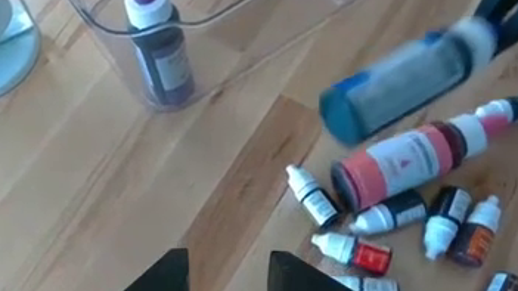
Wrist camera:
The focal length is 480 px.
**If the photo were rotated 90 degrees clockwise, which would be further right: the purple-tipped bottle at (155, 40) or the larger red bottle at (411, 155)?**
the purple-tipped bottle

**Of right or left, which half of the picture contains the larger red bottle at (411, 155)?**
right

**If a cover slid in from the right edge of the image, would the larger red bottle at (411, 155) be hidden after or before the purple-tipped bottle at (155, 40)?**
before

